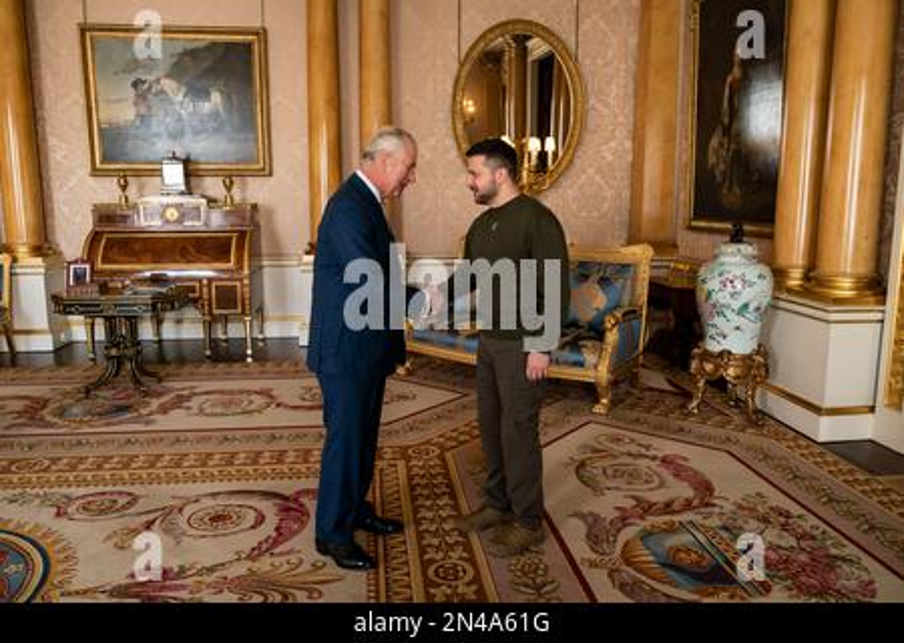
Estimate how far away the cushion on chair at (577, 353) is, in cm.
473.4
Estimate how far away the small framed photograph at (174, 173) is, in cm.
662.7
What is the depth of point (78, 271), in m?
5.254
